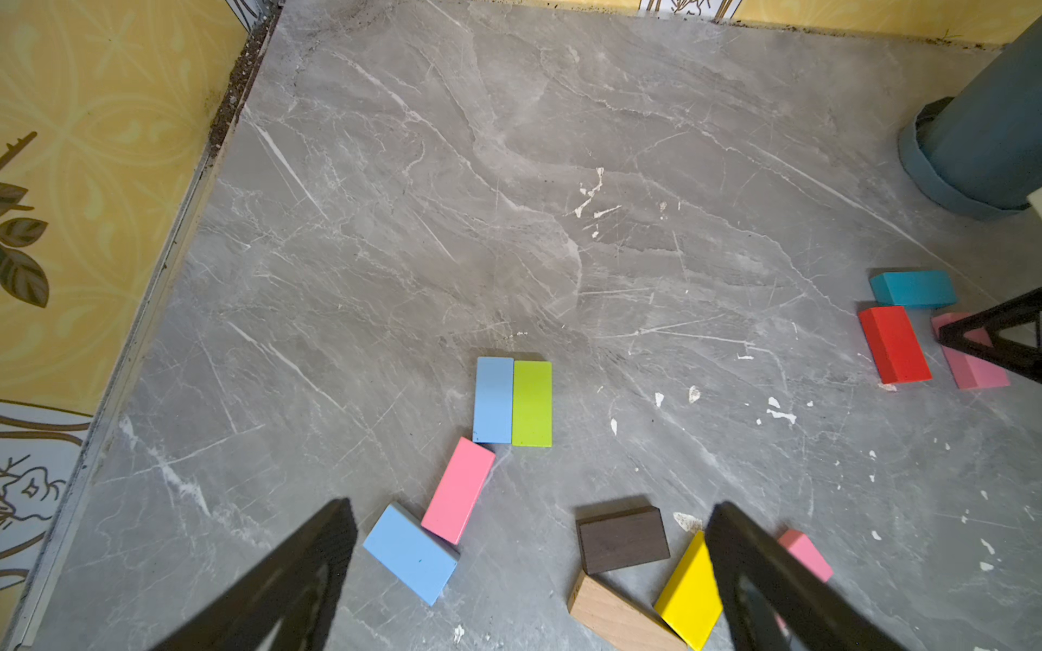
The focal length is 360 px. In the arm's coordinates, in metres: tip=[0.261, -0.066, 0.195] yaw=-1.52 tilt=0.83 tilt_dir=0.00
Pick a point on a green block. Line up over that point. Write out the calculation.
Green block: at (533, 374)
Spot straight below the gripper: (511, 481)
Gap right in the image ~ 0.017 m
Gap up in the image ~ 0.073 m
Image right, in the arm's axes = (cos(yaw), sin(yaw)) = (cos(-1.52), sin(-1.52)) = (0.051, -0.999)
Image up, in the arm's axes = (-sin(yaw), cos(yaw)) = (0.999, 0.051)
Move = gap right * image right + gap up * image up = 0.017 * (0.051, -0.999) + 0.073 * (0.999, 0.051) = (0.074, -0.013) m
New position = tip + move = (0.261, -0.066) + (0.074, -0.013) = (0.335, -0.079) m
Length of the move = sqrt(0.074**2 + (-0.013)**2) = 0.075 m
Lined up already (within 0.02 m)? 0.075 >= 0.02, so no
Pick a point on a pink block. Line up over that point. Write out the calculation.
Pink block: at (446, 516)
Spot straight below the gripper: (511, 481)
Gap right in the image ~ -0.044 m
Gap up in the image ~ -0.020 m
Image right, in the arm's axes = (cos(yaw), sin(yaw)) = (cos(-1.52), sin(-1.52)) = (0.051, -0.999)
Image up, in the arm's axes = (-sin(yaw), cos(yaw)) = (0.999, 0.051)
Move = gap right * image right + gap up * image up = -0.044 * (0.051, -0.999) + (-0.020) * (0.999, 0.051) = (-0.022, 0.043) m
New position = tip + move = (0.261, -0.066) + (-0.022, 0.043) = (0.239, -0.023) m
Length of the move = sqrt((-0.022)**2 + 0.043**2) = 0.048 m
Lined up already (within 0.02 m)? 0.048 >= 0.02, so no
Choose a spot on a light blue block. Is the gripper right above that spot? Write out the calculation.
Light blue block: at (421, 559)
Spot straight below the gripper: (511, 481)
Gap right in the image ~ -0.060 m
Gap up in the image ~ -0.044 m
Image right, in the arm's axes = (cos(yaw), sin(yaw)) = (cos(-1.52), sin(-1.52)) = (0.051, -0.999)
Image up, in the arm's axes = (-sin(yaw), cos(yaw)) = (0.999, 0.051)
Move = gap right * image right + gap up * image up = -0.060 * (0.051, -0.999) + (-0.044) * (0.999, 0.051) = (-0.047, 0.058) m
New position = tip + move = (0.261, -0.066) + (-0.047, 0.058) = (0.214, -0.008) m
Length of the move = sqrt((-0.047)**2 + 0.058**2) = 0.075 m
Lined up (within 0.02 m)? 0.075 >= 0.02, so no
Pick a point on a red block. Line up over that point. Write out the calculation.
Red block: at (898, 358)
Spot straight below the gripper: (511, 481)
Gap right in the image ~ 0.321 m
Gap up in the image ~ 0.087 m
Image right, in the arm's axes = (cos(yaw), sin(yaw)) = (cos(-1.52), sin(-1.52)) = (0.051, -0.999)
Image up, in the arm's axes = (-sin(yaw), cos(yaw)) = (0.999, 0.051)
Move = gap right * image right + gap up * image up = 0.321 * (0.051, -0.999) + 0.087 * (0.999, 0.051) = (0.103, -0.316) m
New position = tip + move = (0.261, -0.066) + (0.103, -0.316) = (0.364, -0.382) m
Length of the move = sqrt(0.103**2 + (-0.316)**2) = 0.332 m
Lined up already (within 0.02 m)? 0.332 >= 0.02, so no
